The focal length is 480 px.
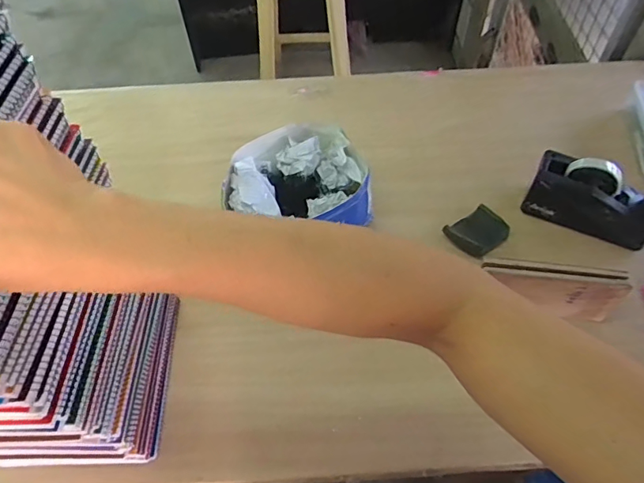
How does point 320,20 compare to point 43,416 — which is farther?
point 320,20

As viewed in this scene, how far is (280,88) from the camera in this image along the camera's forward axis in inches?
43.66

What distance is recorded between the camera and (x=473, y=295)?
0.282 m

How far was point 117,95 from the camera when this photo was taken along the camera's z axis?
1.160m

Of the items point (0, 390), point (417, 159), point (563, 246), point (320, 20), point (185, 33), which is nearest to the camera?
point (0, 390)

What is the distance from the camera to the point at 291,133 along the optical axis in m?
0.828

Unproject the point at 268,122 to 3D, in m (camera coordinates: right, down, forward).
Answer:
(-0.118, -0.261, 1.060)

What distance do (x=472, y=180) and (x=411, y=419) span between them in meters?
0.483

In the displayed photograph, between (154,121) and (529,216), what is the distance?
820 mm

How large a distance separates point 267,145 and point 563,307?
1.793 feet

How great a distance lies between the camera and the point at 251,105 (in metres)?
1.099

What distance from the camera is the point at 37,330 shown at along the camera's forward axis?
0.413 metres

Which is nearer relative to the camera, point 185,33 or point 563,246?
point 563,246

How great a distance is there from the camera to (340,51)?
2.355 m

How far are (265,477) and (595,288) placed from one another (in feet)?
1.772

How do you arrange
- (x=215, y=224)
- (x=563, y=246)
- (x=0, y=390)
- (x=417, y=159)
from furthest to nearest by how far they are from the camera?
(x=417, y=159), (x=563, y=246), (x=0, y=390), (x=215, y=224)

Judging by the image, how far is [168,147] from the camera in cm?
103.8

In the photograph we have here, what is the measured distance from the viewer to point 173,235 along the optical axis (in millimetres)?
234

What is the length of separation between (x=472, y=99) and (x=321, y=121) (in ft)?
1.210

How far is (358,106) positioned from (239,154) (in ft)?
1.362

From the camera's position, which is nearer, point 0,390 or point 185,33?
point 0,390

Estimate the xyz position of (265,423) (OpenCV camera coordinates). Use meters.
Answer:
(-0.081, 0.262, 0.680)

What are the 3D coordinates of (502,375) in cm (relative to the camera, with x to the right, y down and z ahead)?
(9.9, 7.4, 25.9)
